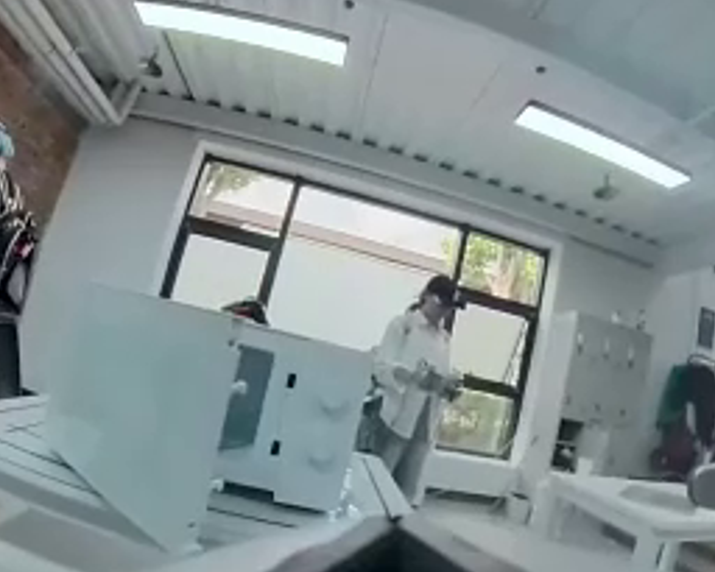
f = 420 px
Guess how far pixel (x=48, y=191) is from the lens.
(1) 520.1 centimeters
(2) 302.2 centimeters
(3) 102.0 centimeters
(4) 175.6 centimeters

2

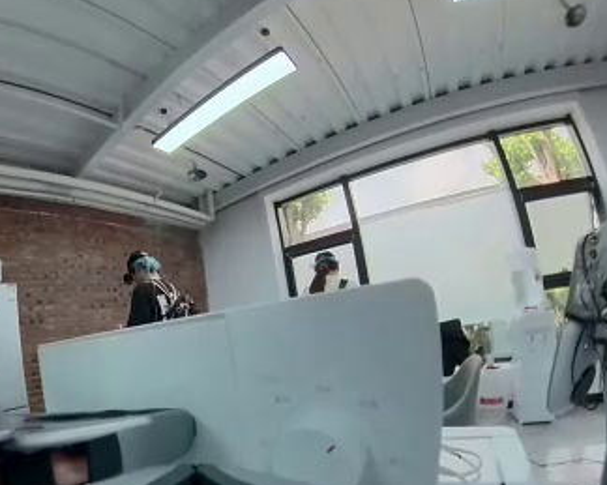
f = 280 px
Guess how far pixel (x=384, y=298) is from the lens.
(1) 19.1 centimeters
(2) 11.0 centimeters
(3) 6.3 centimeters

2

